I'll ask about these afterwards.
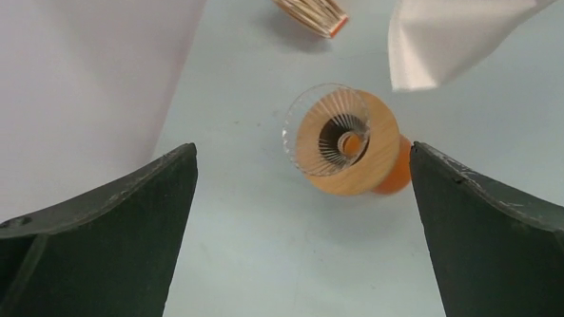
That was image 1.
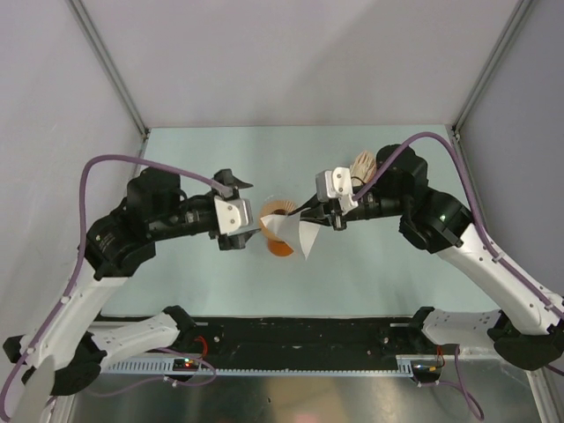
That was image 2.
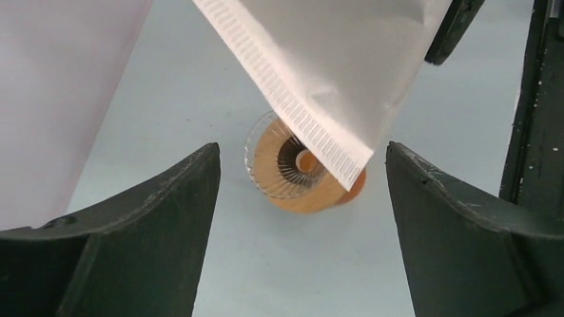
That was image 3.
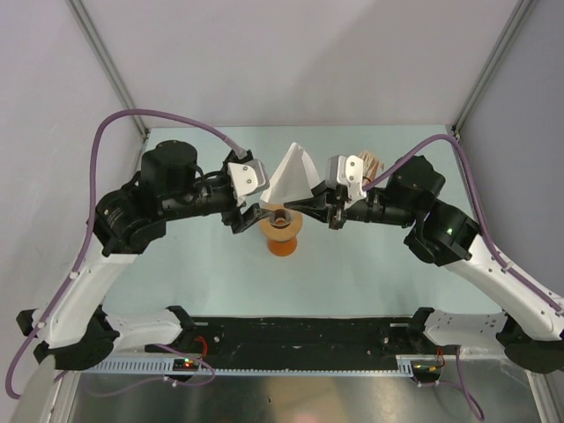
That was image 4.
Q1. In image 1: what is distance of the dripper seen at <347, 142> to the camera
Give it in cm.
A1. Approx. 42.9cm.

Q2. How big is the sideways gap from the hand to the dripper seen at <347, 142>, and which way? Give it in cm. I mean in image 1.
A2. 4.9cm right.

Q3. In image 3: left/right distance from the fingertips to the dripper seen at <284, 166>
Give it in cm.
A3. 2.4cm left.

